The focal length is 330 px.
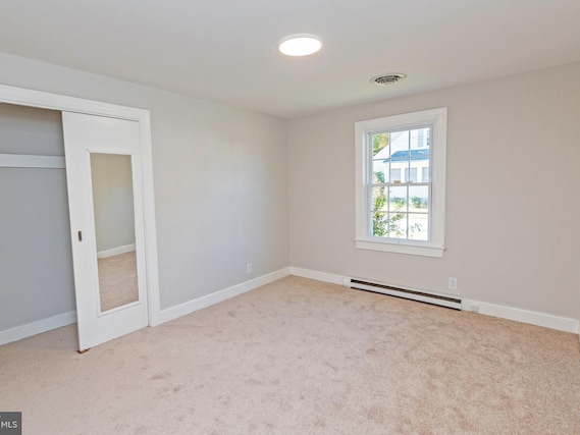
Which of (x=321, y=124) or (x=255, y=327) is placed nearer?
(x=255, y=327)

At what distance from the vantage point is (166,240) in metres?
3.31

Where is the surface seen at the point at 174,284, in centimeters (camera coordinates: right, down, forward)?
(-122, 71, 340)

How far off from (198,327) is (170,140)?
191cm

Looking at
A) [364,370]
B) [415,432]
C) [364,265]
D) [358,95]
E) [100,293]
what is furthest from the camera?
[364,265]

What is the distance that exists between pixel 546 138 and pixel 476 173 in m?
0.61

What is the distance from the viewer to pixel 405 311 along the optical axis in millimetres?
3519

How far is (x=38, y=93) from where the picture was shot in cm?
238

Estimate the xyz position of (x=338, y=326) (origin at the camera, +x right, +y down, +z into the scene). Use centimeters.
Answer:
(47, 105, 317)

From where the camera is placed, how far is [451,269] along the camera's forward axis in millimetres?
3623

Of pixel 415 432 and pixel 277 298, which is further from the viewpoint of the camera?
pixel 277 298

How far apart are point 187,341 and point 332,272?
230 centimetres

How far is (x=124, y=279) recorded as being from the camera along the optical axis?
10.0ft

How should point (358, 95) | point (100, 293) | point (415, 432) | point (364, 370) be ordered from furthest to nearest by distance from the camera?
point (358, 95) > point (100, 293) > point (364, 370) > point (415, 432)

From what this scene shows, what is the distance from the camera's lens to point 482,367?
245 cm

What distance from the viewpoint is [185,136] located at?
3.43m

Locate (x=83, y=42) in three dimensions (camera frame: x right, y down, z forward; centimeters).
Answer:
(-138, -117, 212)

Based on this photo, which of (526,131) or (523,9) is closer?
(523,9)

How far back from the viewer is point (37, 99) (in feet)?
7.80

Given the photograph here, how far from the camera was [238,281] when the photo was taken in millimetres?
4129

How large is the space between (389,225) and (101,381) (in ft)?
11.0

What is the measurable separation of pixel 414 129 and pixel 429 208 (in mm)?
917

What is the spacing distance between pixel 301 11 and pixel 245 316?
276cm
